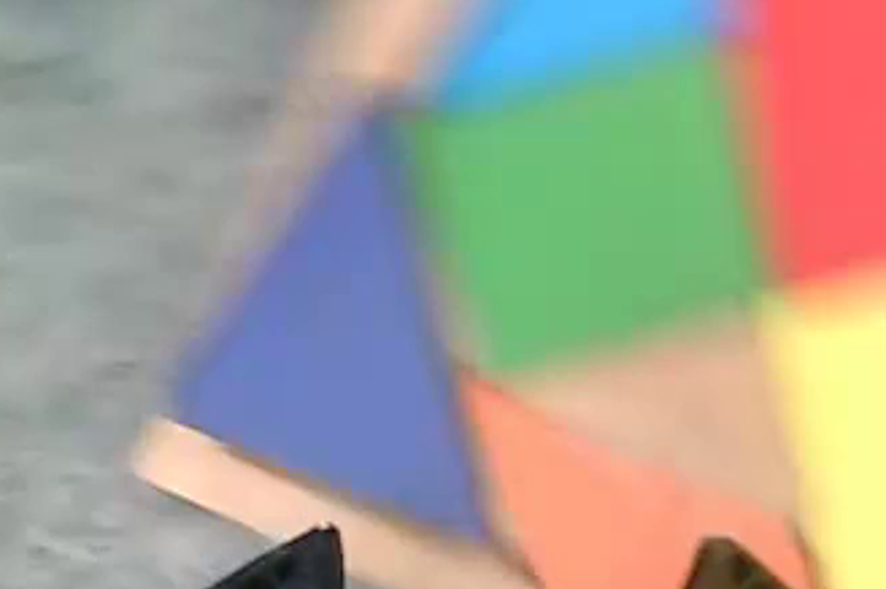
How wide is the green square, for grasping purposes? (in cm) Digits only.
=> 3.7
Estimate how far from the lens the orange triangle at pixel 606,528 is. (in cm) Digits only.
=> 16.4
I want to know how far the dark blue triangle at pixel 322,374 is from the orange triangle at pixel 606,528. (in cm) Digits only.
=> 4.3
